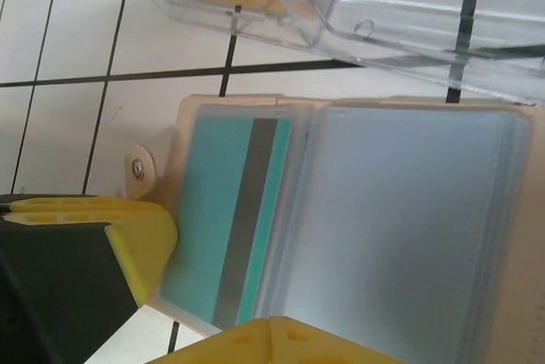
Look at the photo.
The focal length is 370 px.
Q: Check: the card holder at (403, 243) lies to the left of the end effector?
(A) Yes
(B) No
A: (B)
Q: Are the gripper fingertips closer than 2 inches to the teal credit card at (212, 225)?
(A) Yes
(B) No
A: (B)
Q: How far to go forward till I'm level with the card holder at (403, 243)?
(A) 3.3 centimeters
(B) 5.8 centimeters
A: (A)
